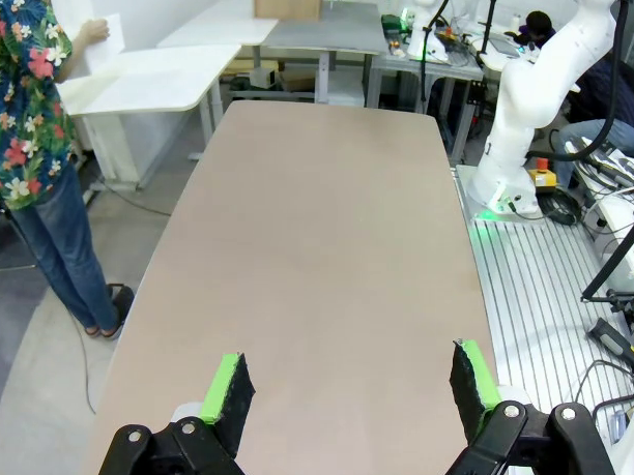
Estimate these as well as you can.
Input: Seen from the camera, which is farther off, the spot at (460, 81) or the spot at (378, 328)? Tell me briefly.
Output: The spot at (460, 81) is the farther one.
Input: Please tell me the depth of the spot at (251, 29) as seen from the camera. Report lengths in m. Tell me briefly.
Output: I'd say 1.92 m.
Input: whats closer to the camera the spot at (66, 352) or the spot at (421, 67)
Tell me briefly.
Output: The spot at (66, 352) is in front.
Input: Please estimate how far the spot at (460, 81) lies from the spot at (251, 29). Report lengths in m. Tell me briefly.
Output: Roughly 1.32 m in a straight line.
